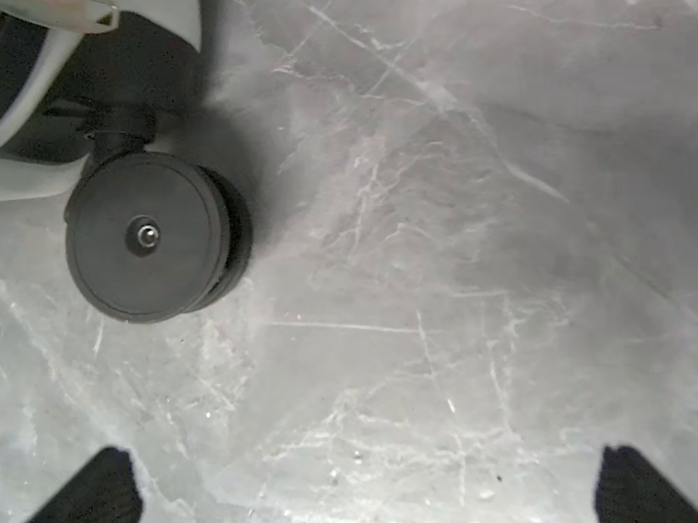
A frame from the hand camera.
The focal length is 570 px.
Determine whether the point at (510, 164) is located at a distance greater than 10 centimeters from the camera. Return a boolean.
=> true
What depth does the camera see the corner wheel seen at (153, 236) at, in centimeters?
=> 19.7 centimeters
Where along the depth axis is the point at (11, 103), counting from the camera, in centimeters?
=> 16.2 centimeters
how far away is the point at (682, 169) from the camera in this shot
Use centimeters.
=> 16.8 centimeters
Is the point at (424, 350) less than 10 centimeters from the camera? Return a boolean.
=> false
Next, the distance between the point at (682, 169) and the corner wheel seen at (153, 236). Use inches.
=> 6.7 inches
